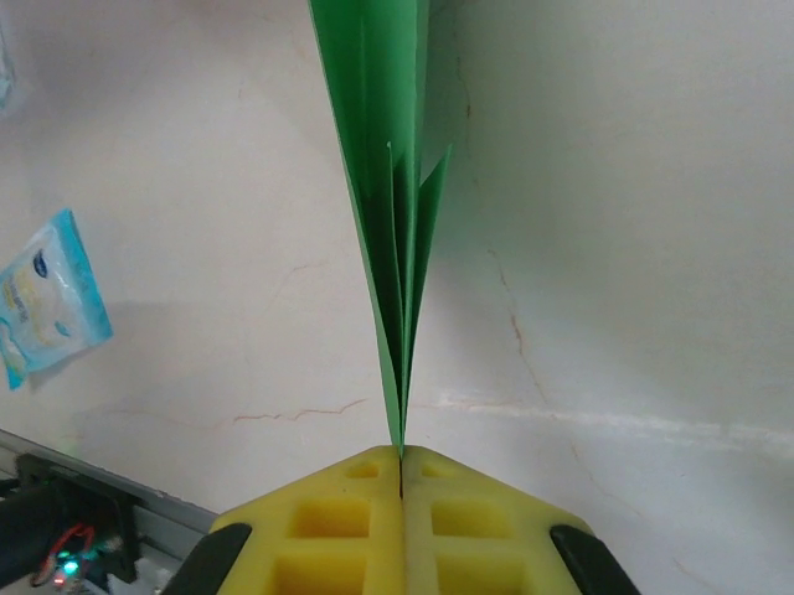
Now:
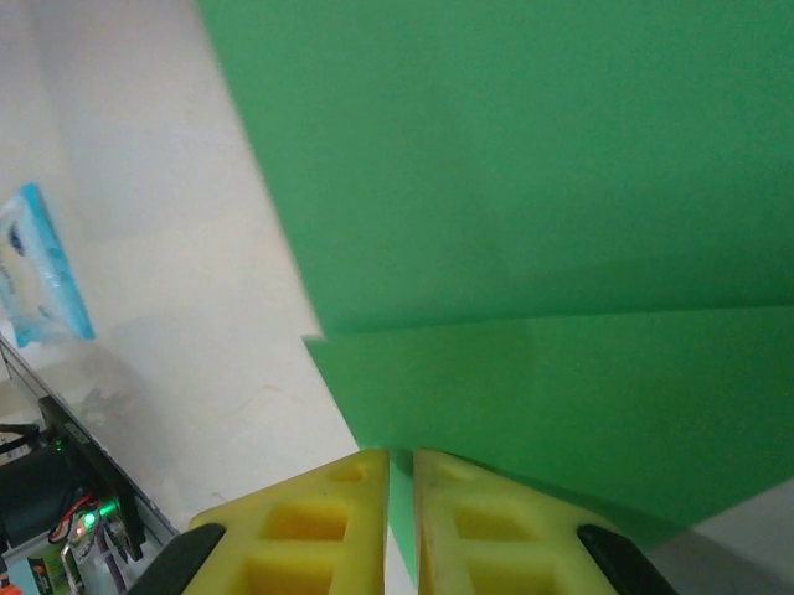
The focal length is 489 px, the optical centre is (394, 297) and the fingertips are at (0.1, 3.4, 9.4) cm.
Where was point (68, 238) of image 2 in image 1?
[98, 247]
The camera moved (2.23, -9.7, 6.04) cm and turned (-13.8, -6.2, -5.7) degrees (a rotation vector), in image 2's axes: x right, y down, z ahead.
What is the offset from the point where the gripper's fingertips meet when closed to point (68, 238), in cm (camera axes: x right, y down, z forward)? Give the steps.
Match in image 1: (98, 247)
Lens distortion: small
With the camera's turn undone = (98, 247) rotated by (13.8, 6.2, 5.7) degrees = (163, 102)
Parallax in y = 102 − 238 = -136 px
Pixels from centre = 102 − 297 = -195 px
Depth = (focal length × move down − pixels from centre × move ahead) ÷ parallax = (489 × (-9.7) − (-195) × 6.04) ÷ (-136) = (-4743.3 − (-1177.8)) ÷ (-136) = -3565.5 ÷ (-136) = 26.2 cm
Right of the camera ≈ -17.7 cm
Down from the camera ≈ -3.2 cm
From the fingertips = (right, down, depth) − fingertips = (-17.7, -3.2, 26.2) − (0.1, 3.4, 9.4) = (-17.8, -6.6, 16.8) cm
Is that point where the fingertips would close? no
